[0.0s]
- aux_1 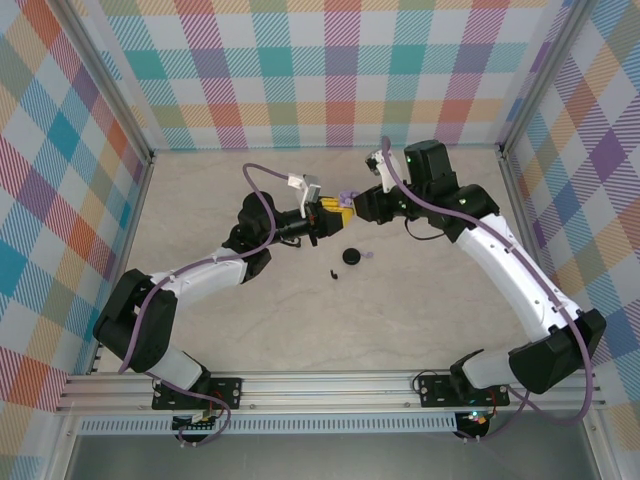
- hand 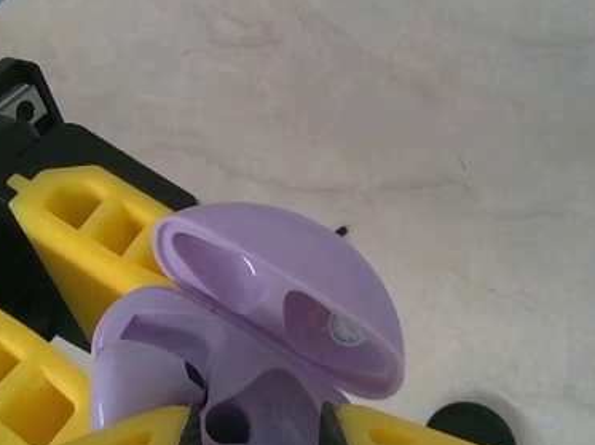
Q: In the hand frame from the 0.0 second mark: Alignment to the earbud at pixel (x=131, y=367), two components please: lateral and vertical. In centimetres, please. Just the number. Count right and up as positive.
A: (-2.0, 0.7)
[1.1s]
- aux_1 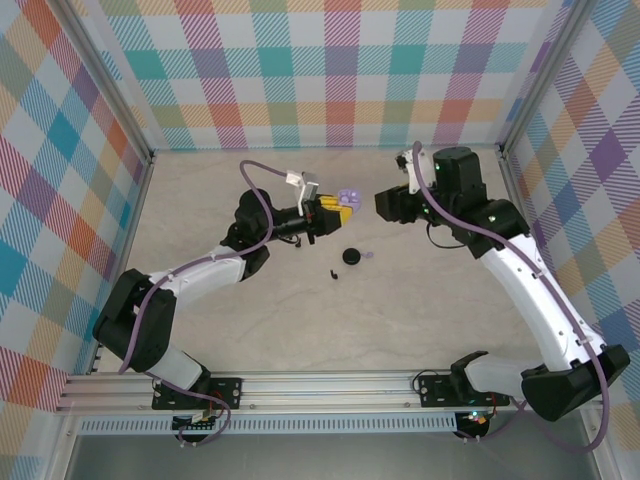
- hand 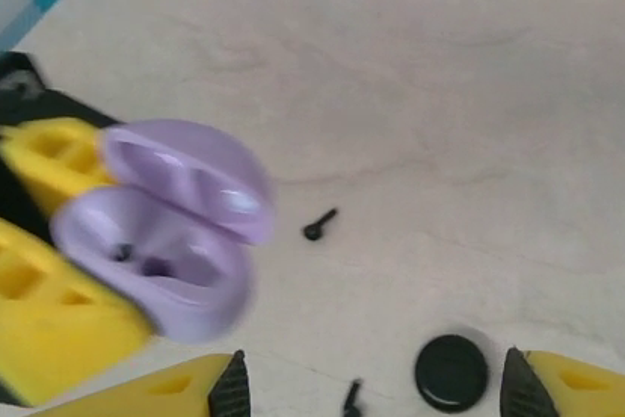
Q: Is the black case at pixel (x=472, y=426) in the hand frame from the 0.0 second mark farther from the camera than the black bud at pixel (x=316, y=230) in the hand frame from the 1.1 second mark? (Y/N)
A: N
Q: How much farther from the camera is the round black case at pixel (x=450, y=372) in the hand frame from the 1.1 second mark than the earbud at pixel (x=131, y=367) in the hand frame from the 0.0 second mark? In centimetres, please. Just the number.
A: 28.5
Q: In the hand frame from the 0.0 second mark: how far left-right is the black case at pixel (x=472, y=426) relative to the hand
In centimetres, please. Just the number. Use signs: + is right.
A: 11.8
